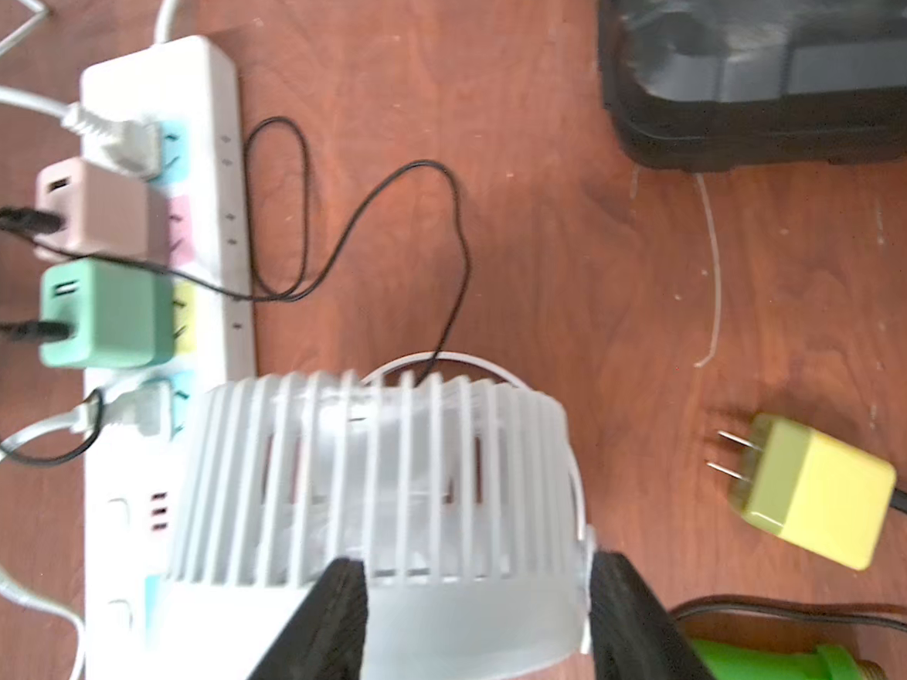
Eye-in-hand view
Would a 40 cm advance along the gripper axis leave the fingertips short of the level of the white power strip near (225, 158)? Return JSON. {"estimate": false}
Find the yellow adapter near (811, 491) in the image. Is the white fan near (374, 479) to the right or left of it? Return JSON. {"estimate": "left"}
Would the white power strip near (225, 158) need to be moved right to sit directly in line with the unmoving gripper? Return JSON. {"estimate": true}
Taking the white fan near (374, 479) as the reference, is the white power strip near (225, 158) closer or farther from the camera's point of view? Return JSON. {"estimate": "farther"}
